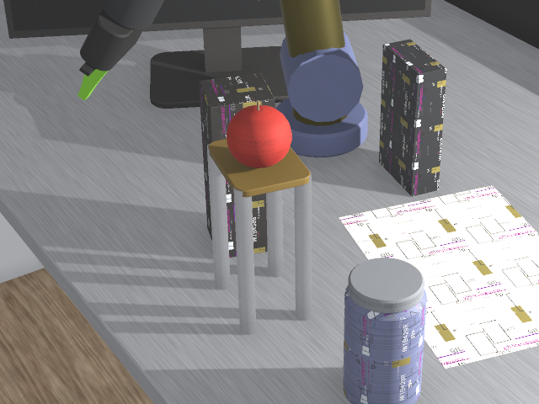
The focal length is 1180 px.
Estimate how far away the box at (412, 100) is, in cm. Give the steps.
True size ≈ 18.7 cm
Edges: (409, 193), (415, 43)
Size in pixels = √((415 − 409)² + (193 − 43)²) = 150 px
Distance = focal length × true size ÷ size in pixels = 1180 × 18.7 ÷ 150 = 147.1 cm
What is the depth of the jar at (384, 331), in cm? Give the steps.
True size ≈ 7.5 cm
Edges: (344, 330), (424, 332)
Size in pixels = √((424 − 344)² + (332 − 330)²) = 80 px
Distance = focal length × true size ÷ size in pixels = 1180 × 7.5 ÷ 80 = 110.6 cm
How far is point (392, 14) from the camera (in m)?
1.718
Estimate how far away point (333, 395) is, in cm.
117.2
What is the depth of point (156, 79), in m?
1.739
